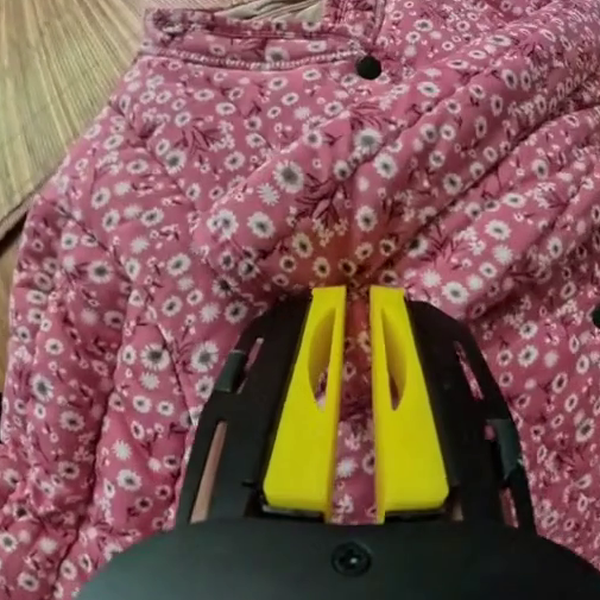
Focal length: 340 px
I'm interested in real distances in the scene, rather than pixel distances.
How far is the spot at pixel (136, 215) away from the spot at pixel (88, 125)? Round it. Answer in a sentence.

Measured in 3D, the distance from the spot at pixel (136, 215) to the spot at pixel (88, 125) is 12 cm.

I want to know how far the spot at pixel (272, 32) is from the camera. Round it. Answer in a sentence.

The spot at pixel (272, 32) appears at a camera distance of 18 cm.

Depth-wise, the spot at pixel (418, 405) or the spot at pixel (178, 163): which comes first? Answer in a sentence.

In the depth comparison of the spot at pixel (418, 405) and the spot at pixel (178, 163), the closer one is the spot at pixel (418, 405).

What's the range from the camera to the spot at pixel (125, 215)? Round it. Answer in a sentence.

The spot at pixel (125, 215) appears at a camera distance of 16 cm.

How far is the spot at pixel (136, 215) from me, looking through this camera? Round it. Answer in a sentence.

From the lens, the spot at pixel (136, 215) is about 16 cm away.

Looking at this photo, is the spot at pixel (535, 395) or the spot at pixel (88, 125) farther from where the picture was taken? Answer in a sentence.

Between the spot at pixel (535, 395) and the spot at pixel (88, 125), the one lying at greater depth is the spot at pixel (88, 125).

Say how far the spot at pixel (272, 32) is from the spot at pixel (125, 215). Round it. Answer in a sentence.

Taking depth into account, the spot at pixel (272, 32) and the spot at pixel (125, 215) are 15 cm apart.

